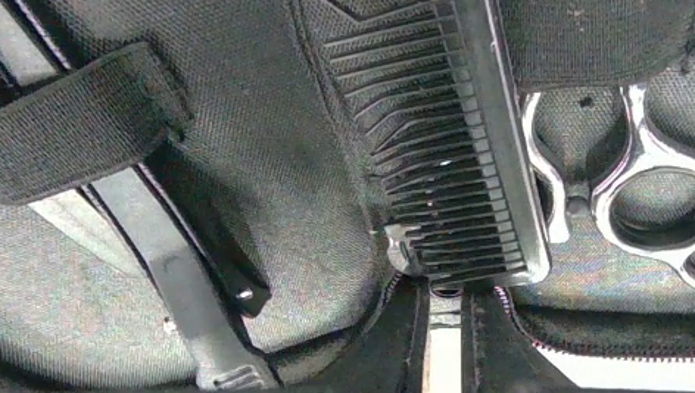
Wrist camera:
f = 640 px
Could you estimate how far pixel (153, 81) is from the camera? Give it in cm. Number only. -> 10.3
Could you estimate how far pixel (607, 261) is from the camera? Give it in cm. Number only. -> 12.7
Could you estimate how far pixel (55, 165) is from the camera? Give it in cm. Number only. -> 10.2
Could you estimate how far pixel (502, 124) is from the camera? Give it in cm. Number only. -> 10.0
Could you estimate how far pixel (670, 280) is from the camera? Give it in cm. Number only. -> 12.6
